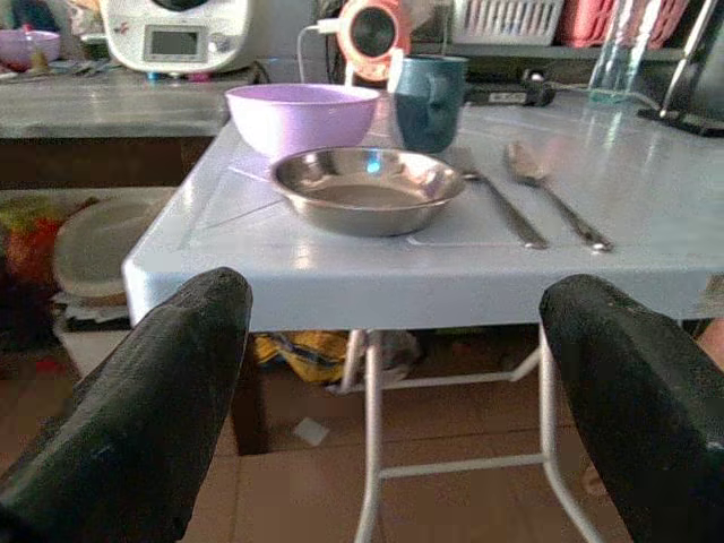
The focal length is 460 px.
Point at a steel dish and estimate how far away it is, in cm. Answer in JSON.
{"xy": [369, 187], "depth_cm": 37.1}
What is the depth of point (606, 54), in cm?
81.3
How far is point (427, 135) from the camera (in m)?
0.444
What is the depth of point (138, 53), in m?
0.879
